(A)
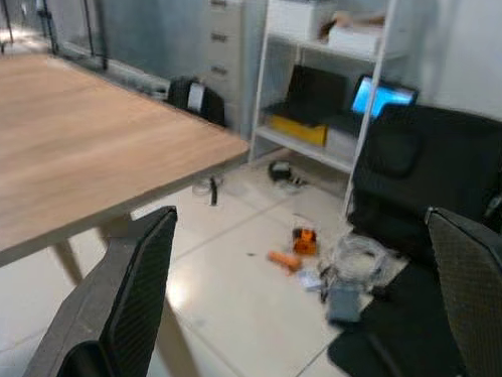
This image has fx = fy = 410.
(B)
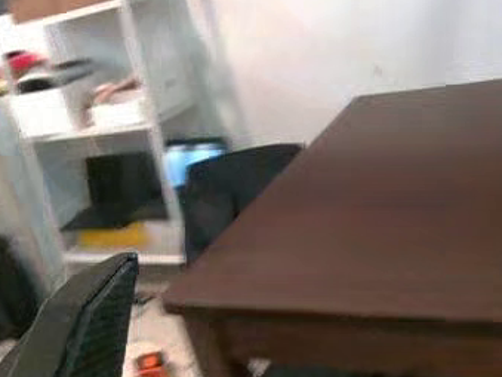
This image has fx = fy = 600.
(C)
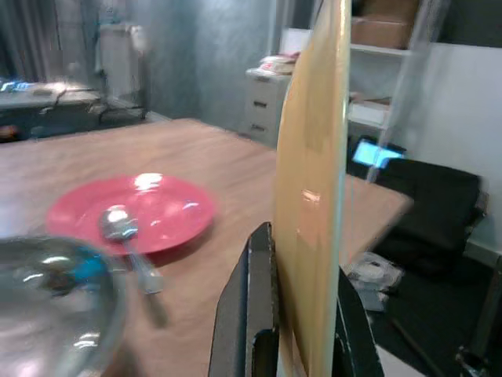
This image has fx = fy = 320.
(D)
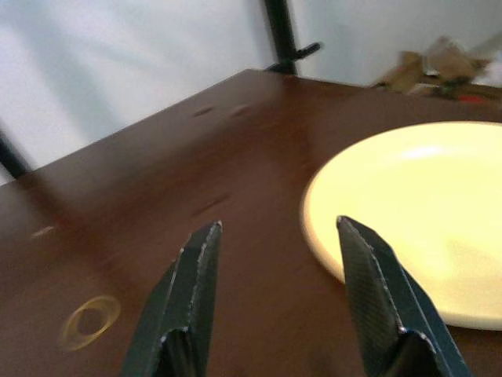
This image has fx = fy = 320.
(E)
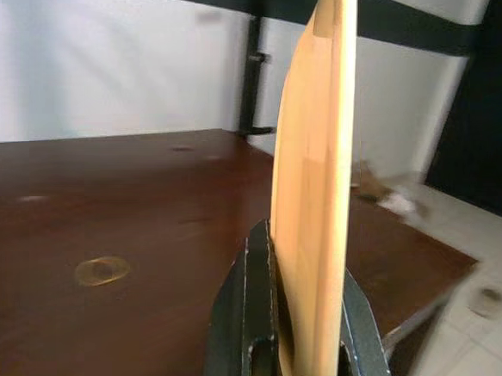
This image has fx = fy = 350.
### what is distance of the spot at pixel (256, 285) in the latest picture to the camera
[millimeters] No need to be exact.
That's 77 mm.

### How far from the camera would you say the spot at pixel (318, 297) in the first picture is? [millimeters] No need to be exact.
Depth: 1160 mm.

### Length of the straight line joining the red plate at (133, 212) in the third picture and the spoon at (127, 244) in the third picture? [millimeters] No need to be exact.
Straight line: 78 mm.

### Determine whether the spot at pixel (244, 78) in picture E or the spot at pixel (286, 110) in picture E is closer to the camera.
Closer: the spot at pixel (286, 110) in picture E

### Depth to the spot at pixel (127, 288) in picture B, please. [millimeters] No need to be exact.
104 mm or so.

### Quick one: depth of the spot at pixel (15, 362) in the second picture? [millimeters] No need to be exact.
Maybe 80 mm.

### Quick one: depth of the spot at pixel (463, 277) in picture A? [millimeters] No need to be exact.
I'd estimate 90 mm.

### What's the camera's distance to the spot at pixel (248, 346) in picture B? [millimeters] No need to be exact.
The camera is 580 mm from the spot at pixel (248, 346) in picture B.

